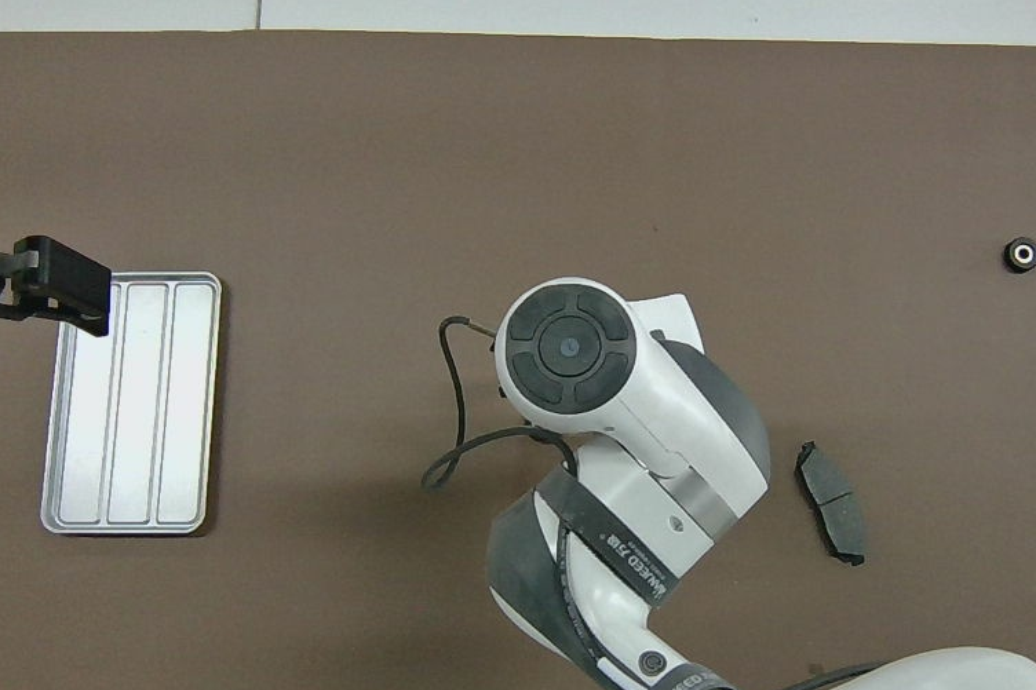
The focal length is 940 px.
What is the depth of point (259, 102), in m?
0.919
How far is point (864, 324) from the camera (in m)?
0.893
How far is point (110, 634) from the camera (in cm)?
84.5
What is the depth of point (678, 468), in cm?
51.8
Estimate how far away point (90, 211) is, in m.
0.897
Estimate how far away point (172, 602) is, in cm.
84.8
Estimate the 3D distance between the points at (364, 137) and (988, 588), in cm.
72.8
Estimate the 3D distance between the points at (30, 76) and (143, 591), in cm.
51.8
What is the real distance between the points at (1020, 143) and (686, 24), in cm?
34.8
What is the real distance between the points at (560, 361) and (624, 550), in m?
0.111
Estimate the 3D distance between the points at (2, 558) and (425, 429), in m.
0.393
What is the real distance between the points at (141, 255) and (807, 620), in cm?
71.1
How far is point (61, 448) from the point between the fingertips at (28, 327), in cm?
31.7
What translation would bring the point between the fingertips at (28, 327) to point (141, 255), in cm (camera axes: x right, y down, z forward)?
-9.2, -9.3, 30.1
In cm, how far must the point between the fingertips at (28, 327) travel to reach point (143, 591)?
34.2
